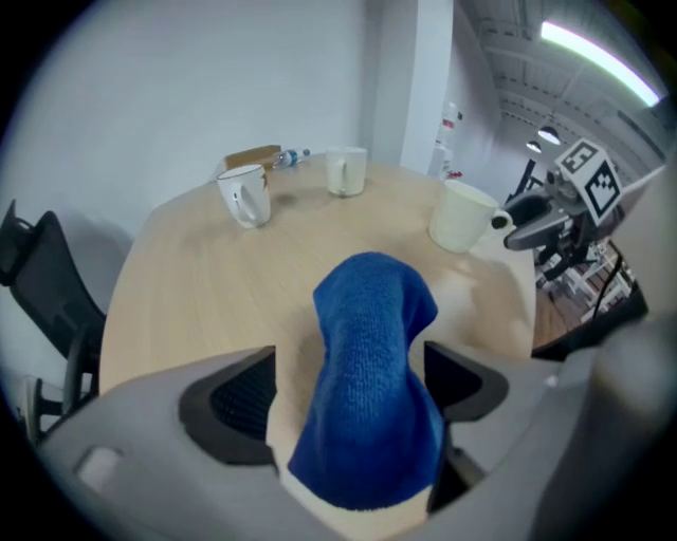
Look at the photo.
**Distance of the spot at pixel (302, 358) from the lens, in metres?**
0.123 m

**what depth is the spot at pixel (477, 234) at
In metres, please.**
0.196 m

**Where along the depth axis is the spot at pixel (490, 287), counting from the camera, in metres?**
0.176 m

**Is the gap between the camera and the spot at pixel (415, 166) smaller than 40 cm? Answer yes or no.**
no

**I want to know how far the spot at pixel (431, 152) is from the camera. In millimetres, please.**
989 mm

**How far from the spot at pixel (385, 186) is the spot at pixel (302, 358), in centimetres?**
44.9 cm

